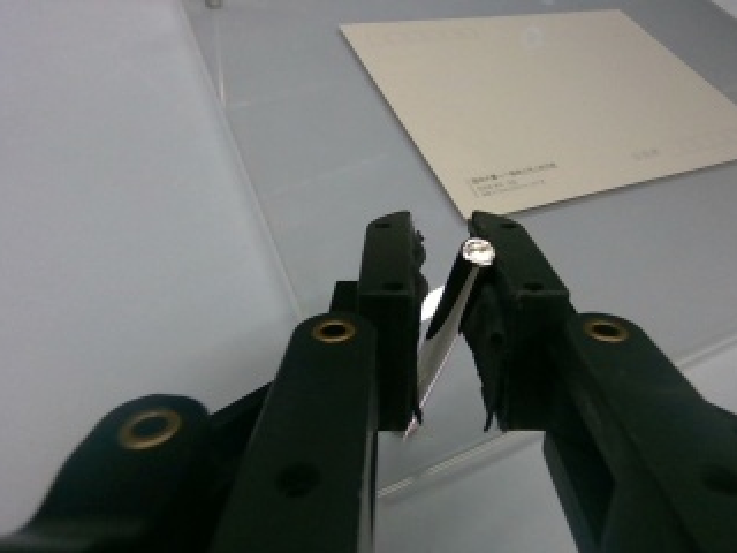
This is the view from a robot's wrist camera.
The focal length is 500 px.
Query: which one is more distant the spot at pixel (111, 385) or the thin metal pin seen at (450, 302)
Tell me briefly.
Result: My answer is the spot at pixel (111, 385).
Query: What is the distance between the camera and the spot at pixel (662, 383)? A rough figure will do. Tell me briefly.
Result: About 6 centimetres from the camera.
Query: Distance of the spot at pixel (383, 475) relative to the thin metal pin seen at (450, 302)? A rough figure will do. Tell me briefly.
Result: I'd say 5 centimetres.
